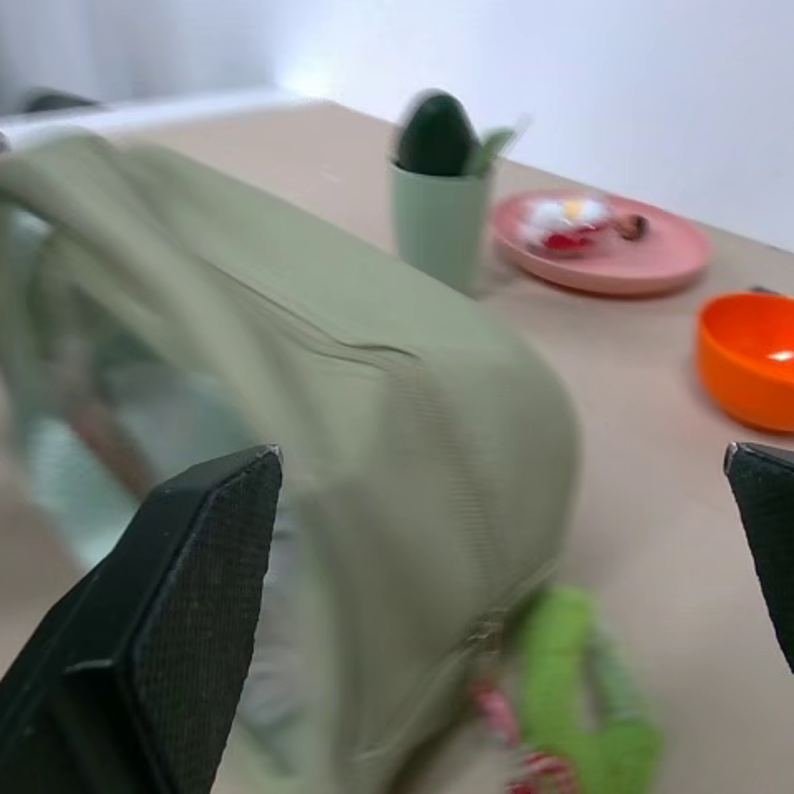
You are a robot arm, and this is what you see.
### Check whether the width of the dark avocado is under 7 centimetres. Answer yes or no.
Yes

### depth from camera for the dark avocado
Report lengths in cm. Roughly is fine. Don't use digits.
Forty-three centimetres

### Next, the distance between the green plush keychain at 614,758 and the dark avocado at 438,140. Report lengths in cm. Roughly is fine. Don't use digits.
Thirty-six centimetres

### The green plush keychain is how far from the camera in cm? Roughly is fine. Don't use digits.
Twenty-two centimetres

